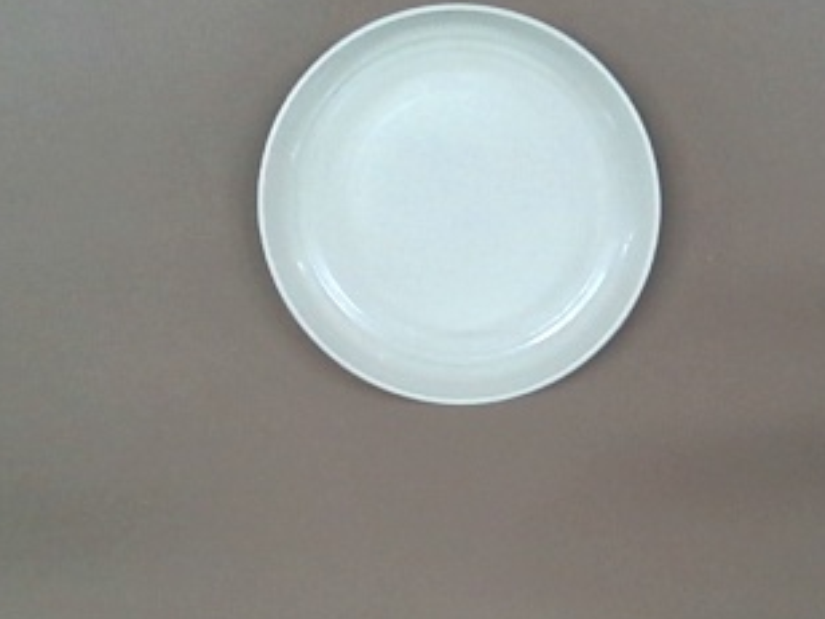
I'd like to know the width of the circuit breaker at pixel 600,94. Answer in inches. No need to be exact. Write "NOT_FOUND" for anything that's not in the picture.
NOT_FOUND
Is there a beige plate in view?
yes
